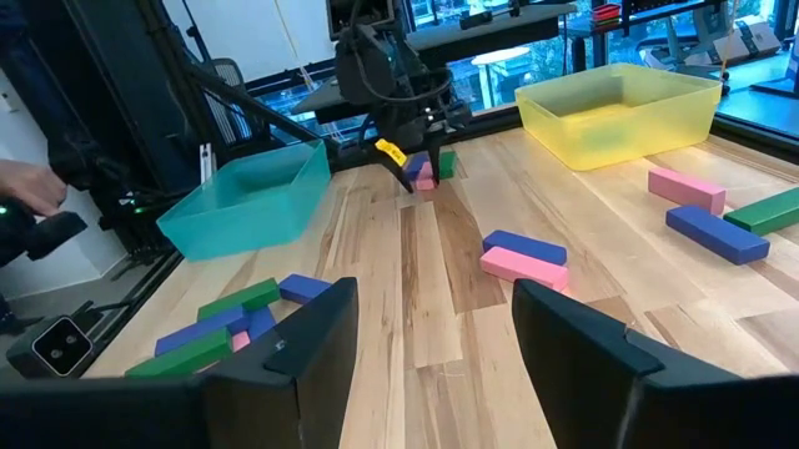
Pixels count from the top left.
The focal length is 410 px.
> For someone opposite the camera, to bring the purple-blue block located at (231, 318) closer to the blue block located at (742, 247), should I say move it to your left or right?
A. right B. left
B. left
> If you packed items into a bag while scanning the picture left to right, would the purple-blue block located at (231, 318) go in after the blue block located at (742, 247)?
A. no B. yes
A. no
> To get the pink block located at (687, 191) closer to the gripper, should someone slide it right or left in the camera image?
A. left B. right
A. left
